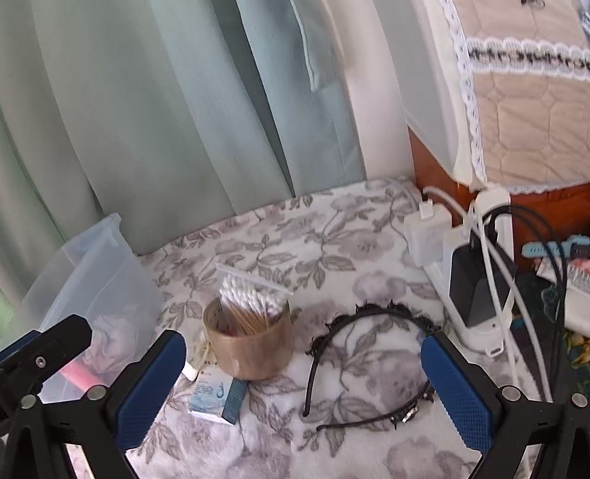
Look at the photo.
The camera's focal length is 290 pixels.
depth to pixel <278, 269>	39 cm
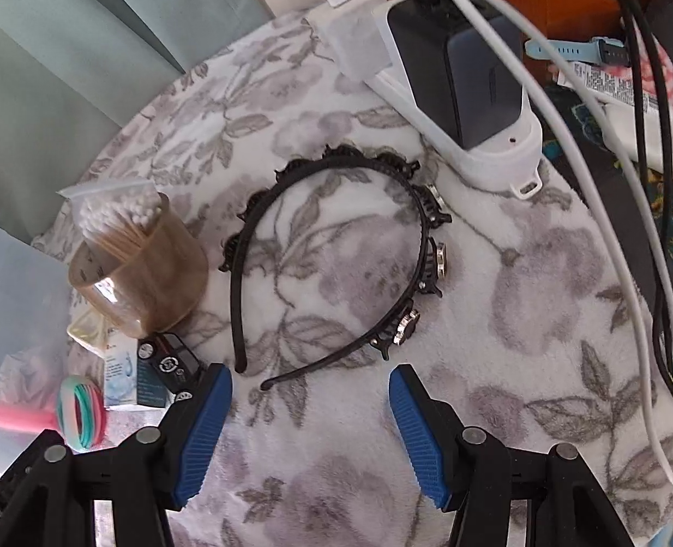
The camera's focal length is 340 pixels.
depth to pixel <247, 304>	19 cm
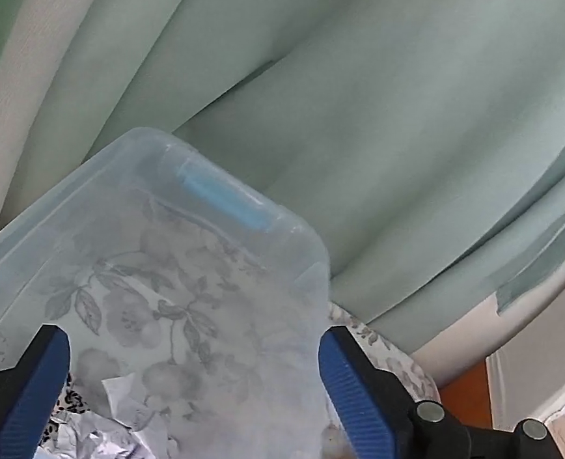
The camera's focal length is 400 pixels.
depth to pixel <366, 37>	34 cm
